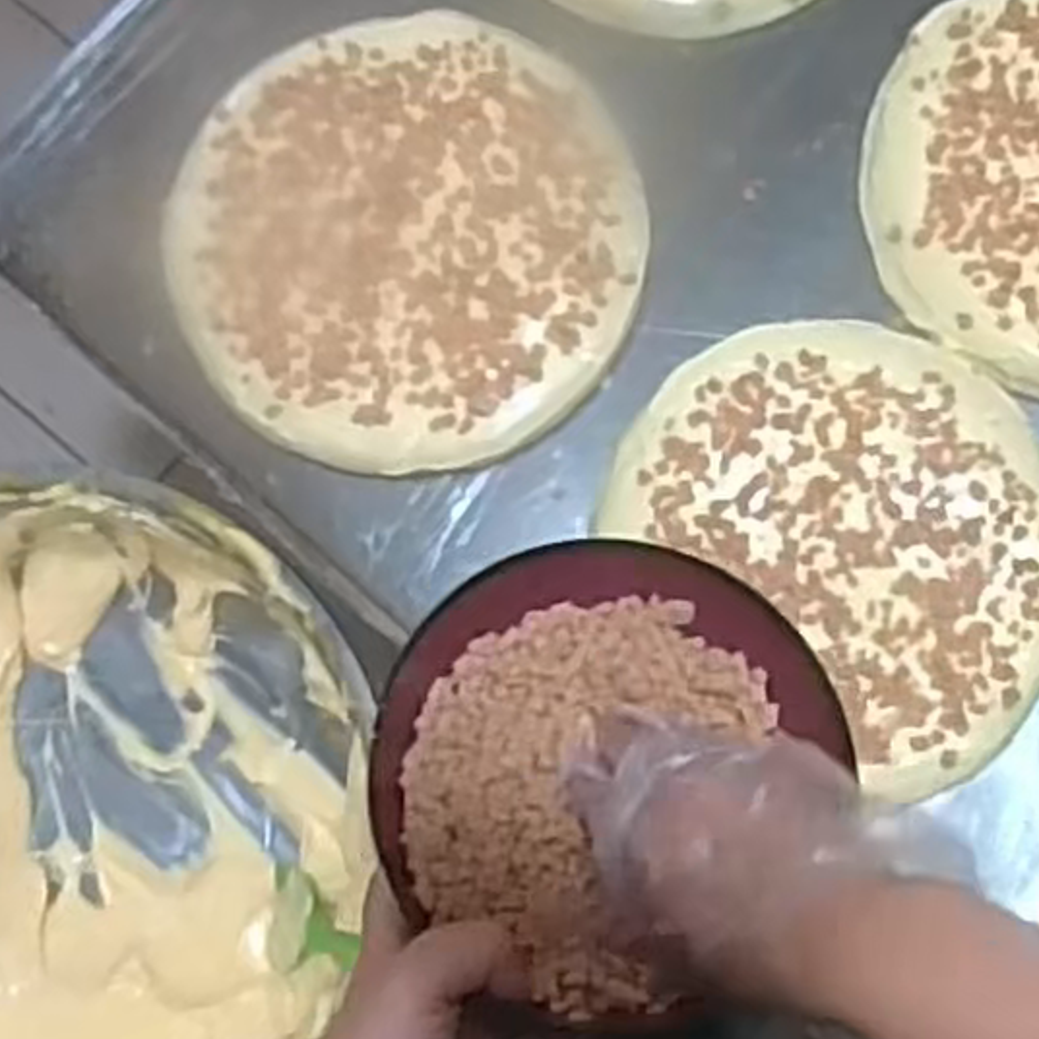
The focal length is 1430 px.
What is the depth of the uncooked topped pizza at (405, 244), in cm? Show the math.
Opposite edges: (159, 244), (650, 244)
Real span ≈ 20.9 cm
Span in pixels = 650 − 159 = 491 px
Distance = focal length × real span / span in pixels = 1430 × 20.9 / 491 = 60.9 cm
